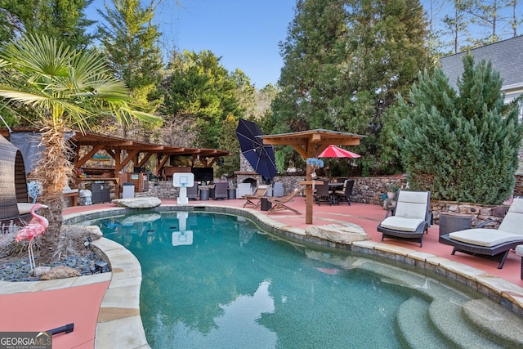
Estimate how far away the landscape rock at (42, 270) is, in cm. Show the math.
Edges: (34, 276), (50, 266)
Actual size ≈ 25.8 cm
Size in the image = √((50 - 34)² + (276 - 266)²) = 19 px
Focal length ≈ 270 px
Depth = focal length × actual size / size in the image = 270 × 25.8 / 19 = 366.6 cm
